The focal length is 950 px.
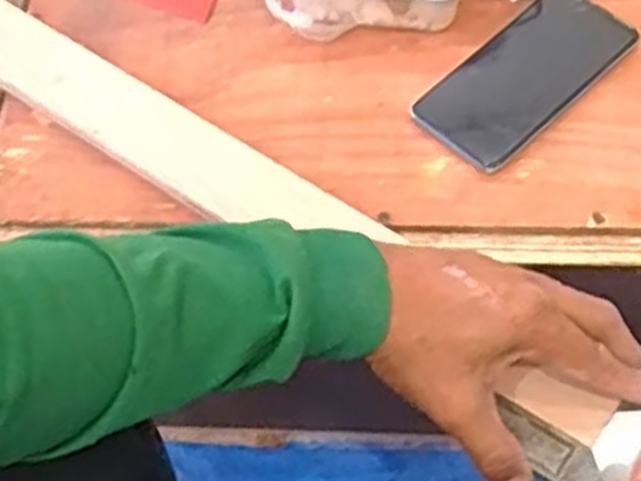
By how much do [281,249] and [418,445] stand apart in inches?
18.78

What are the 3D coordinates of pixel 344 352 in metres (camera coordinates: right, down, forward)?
(0.012, 0.056, 0.470)

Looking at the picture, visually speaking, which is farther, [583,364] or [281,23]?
[281,23]

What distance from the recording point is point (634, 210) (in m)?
0.589

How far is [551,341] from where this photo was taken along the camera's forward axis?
19.01 inches

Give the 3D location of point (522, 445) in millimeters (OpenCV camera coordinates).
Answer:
(105, 107, 493)

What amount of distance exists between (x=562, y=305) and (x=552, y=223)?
105mm

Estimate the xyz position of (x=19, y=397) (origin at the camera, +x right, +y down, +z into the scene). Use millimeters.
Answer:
(-118, 62, 374)

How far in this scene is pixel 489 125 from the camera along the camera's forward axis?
0.621 metres

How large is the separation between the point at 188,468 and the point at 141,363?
48.6cm

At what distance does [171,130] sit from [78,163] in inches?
2.54

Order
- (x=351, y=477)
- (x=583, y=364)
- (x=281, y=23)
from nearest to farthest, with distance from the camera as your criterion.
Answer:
(x=583, y=364), (x=281, y=23), (x=351, y=477)

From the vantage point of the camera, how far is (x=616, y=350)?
1.675 feet

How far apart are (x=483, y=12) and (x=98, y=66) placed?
0.267 meters

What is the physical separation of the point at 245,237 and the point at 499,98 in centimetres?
25.2

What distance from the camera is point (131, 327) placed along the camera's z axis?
15.87 inches

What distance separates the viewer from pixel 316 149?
24.64 inches

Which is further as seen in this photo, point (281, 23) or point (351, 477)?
point (351, 477)

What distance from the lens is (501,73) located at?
0.636 meters

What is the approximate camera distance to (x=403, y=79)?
2.108 feet

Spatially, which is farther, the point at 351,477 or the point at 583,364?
the point at 351,477

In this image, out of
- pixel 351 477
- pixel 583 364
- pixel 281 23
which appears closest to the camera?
pixel 583 364

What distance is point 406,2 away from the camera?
64.6 centimetres
